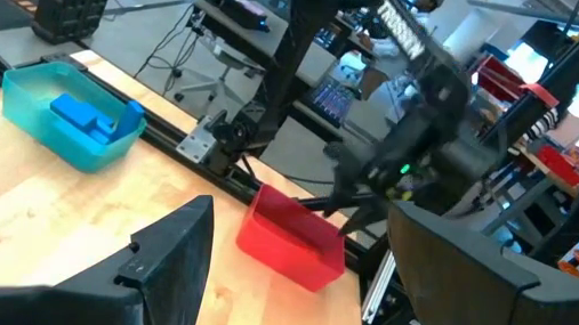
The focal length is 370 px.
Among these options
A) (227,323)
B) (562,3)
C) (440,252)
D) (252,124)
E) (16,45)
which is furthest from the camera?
(562,3)

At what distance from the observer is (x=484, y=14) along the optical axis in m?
4.00

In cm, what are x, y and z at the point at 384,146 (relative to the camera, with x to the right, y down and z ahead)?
(13.1, -2.3, 52.2)

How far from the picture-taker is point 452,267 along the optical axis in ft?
0.26

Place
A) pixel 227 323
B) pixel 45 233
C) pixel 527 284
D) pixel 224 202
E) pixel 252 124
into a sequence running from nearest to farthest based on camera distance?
pixel 527 284, pixel 45 233, pixel 227 323, pixel 252 124, pixel 224 202

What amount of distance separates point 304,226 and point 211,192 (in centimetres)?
18.8

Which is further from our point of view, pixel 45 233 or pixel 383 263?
pixel 383 263

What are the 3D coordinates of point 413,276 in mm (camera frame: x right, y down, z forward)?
(31, 29, 95)

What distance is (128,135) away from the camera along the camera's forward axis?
1.898 ft

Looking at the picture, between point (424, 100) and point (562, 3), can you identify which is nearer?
point (424, 100)

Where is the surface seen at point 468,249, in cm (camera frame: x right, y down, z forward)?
(3.6, 1.7, 7.6)

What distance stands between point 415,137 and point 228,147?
1.120 feet

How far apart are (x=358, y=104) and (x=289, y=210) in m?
0.97

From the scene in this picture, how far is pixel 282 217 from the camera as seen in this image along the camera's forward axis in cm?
70.6

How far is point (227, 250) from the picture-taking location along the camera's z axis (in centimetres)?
61.0

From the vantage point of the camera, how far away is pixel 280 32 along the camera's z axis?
1302 millimetres

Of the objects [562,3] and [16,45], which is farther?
[562,3]

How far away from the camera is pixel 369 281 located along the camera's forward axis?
762 mm

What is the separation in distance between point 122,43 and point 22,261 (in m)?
2.85

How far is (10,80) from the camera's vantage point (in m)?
0.52

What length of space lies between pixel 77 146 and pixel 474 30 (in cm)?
447.5

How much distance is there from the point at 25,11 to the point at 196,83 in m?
1.26

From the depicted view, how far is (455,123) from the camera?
0.49 metres
